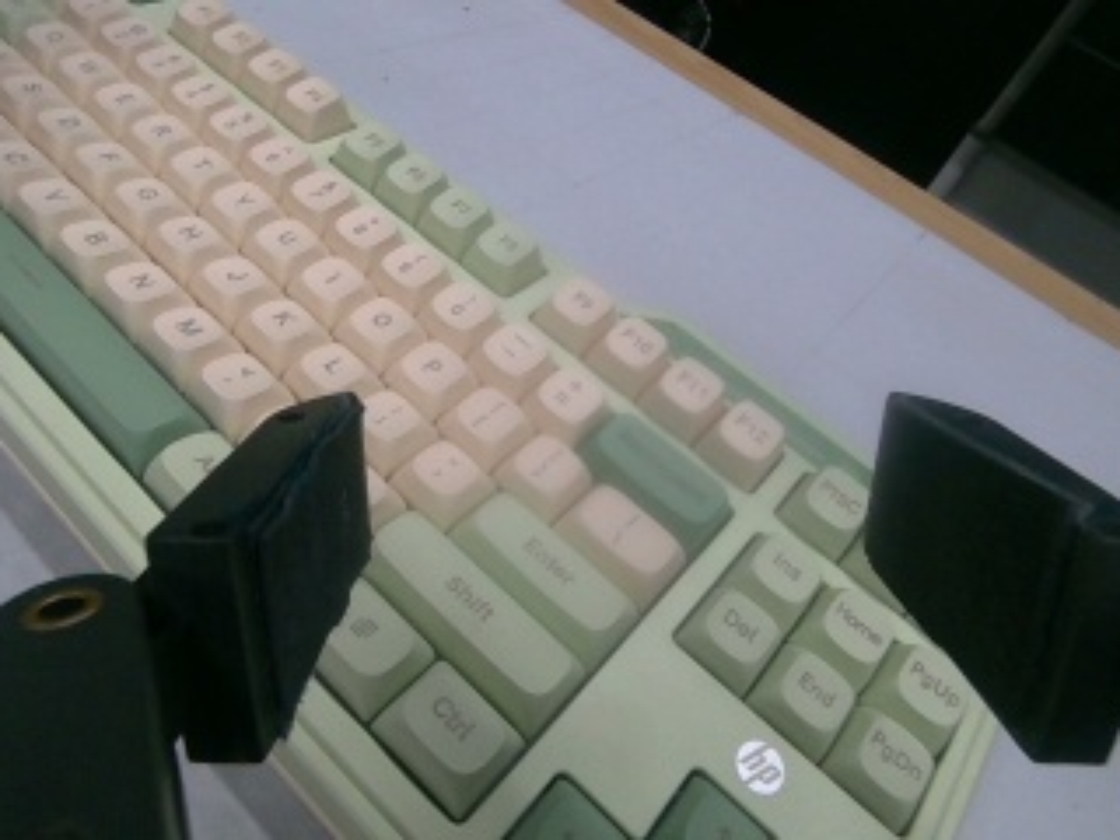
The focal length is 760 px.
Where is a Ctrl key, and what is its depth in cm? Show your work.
Position in the image: (453, 743)
Endpoints: (404, 694), (493, 783)
Apparent size = √((493 - 404)² + (783 - 694)²) = 126 px
Actual size ≈ 2.2 cm
Distance = focal length × actual size / apparent size = 760 × 2.2 / 126 = 13.3 cm
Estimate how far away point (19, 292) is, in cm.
17.1
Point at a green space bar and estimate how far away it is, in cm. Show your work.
Position in the image: (141, 414)
Endpoints: (0, 327), (59, 272)
Apparent size = √((59 - 0)² + (327 - 272)²) = 81 px
Actual size ≈ 1.7 cm
Distance = focal length × actual size / apparent size = 760 × 1.7 / 81 = 16.0 cm
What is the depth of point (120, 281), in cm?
17.9
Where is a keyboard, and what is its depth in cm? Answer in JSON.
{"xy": [166, 246], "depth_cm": 19.1}
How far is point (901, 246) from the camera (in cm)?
36.7
